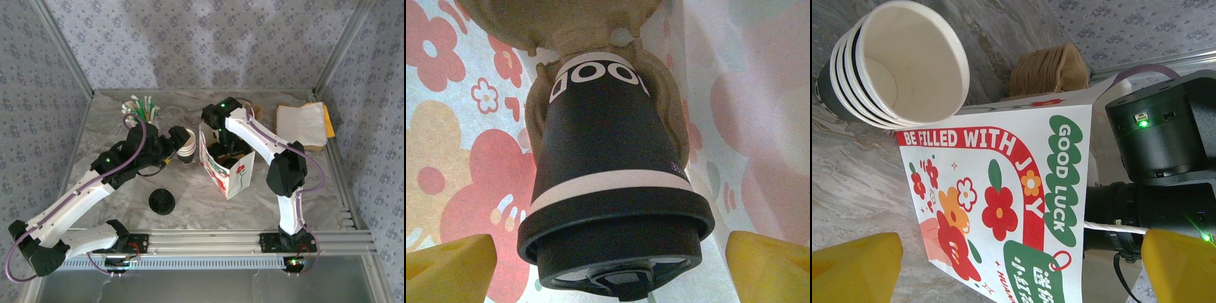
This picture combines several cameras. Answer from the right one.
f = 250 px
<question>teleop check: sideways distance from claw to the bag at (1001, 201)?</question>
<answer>Left 1.6 centimetres</answer>
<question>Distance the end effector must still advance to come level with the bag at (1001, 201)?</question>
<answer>~10.9 centimetres</answer>
